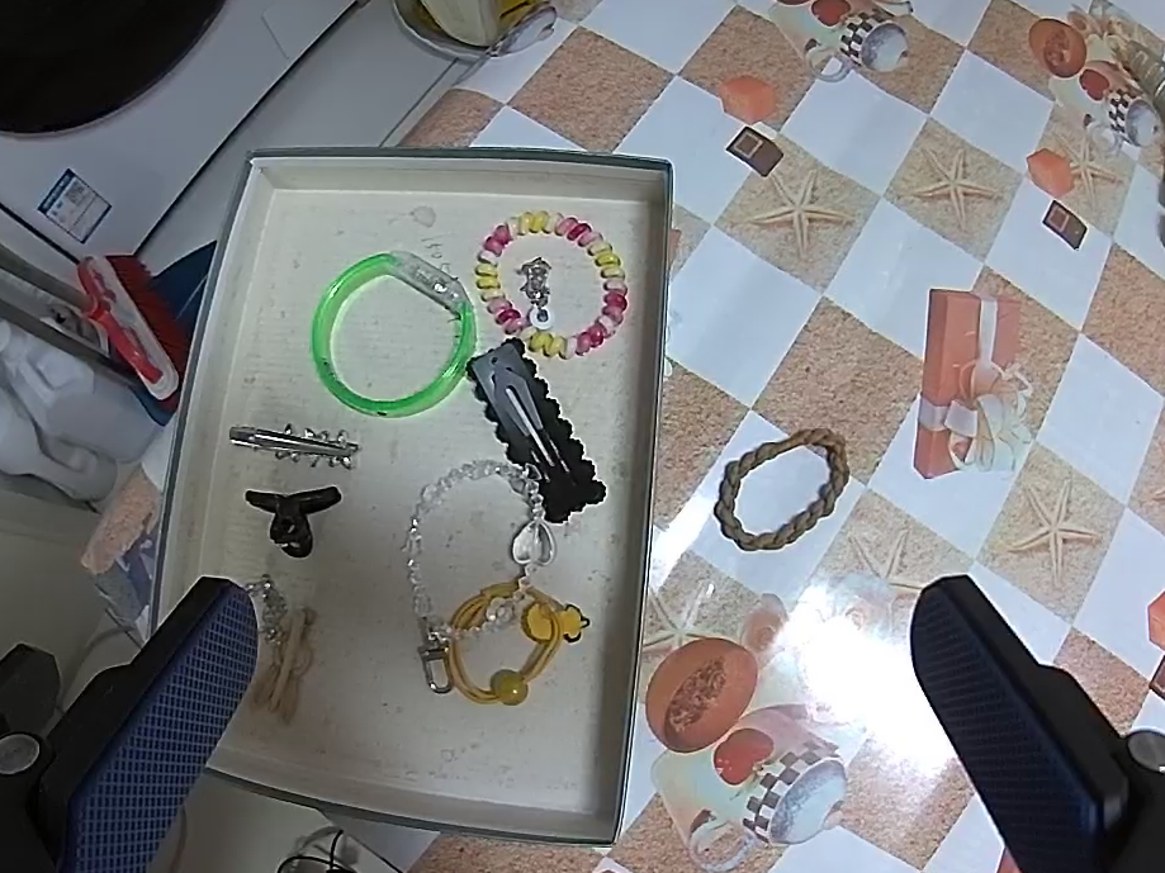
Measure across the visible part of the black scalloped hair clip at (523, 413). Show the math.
True size ≈ 7.8 cm
Edges: (487, 352), (579, 509)
Size in pixels = √((579 - 487)² + (509 - 352)²) = 182 px
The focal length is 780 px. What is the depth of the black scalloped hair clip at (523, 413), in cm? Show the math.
Depth = focal length × true size / size in pixels = 780 × 7.8 / 182 = 33.4 cm
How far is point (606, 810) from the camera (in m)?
0.28
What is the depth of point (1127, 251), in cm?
35.1
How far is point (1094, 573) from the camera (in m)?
0.30
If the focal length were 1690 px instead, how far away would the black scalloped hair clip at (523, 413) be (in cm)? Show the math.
Depth = focal length × true size / size in pixels = 1690 × 7.8 / 182 = 72.4 cm
